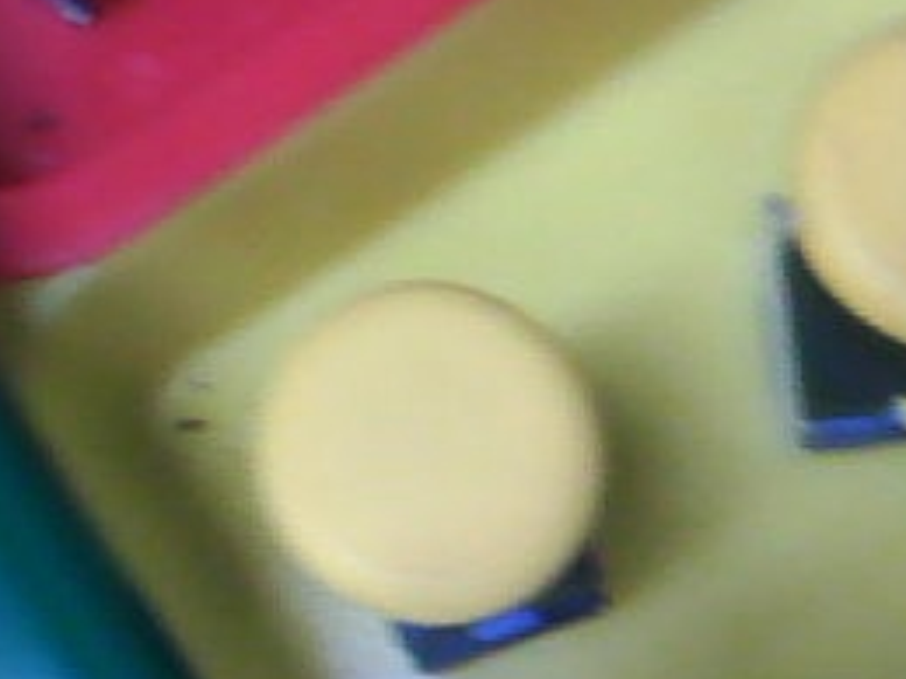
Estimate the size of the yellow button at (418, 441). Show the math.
True size ≈ 3.8 cm
Endpoints: (311, 334), (556, 579)
Size in pixels = √((556 − 311)² + (579 − 334)²) = 346 px
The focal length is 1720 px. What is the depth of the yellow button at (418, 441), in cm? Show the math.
Depth = focal length × true size / size in pixels = 1720 × 3.8 / 346 = 18.9 cm
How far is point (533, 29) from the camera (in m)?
0.256
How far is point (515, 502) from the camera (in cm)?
18.6
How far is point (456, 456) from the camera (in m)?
0.188
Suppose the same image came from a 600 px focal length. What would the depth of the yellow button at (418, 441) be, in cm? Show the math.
Depth = focal length × true size / size in pixels = 600 × 3.8 / 346 = 6.6 cm
